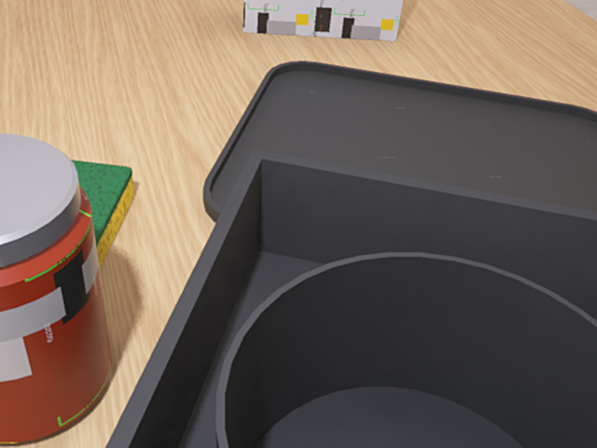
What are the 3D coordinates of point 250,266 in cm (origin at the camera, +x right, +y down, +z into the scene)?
(-3.1, 2.7, 44.2)

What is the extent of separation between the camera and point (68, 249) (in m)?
0.287

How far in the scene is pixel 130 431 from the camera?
0.261 m

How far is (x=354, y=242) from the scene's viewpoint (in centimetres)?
43.3

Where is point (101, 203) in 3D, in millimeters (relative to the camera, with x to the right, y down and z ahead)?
(-127, -14, 444)

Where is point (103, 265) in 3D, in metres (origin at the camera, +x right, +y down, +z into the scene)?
(-0.124, 0.026, 0.436)

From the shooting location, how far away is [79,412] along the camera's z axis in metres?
0.341

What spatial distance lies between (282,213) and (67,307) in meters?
0.165

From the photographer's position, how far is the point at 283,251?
1.477 ft

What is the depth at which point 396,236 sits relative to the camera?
0.423 metres

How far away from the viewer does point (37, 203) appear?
278 millimetres

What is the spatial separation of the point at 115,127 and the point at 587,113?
0.409 meters

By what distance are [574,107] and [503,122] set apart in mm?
70

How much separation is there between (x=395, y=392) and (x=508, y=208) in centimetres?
12.1

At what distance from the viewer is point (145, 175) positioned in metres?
0.514

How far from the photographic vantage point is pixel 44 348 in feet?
0.984
